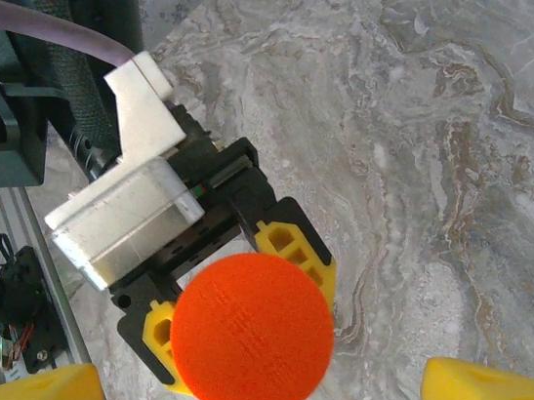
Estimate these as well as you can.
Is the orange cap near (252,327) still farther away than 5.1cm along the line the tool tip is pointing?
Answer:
no
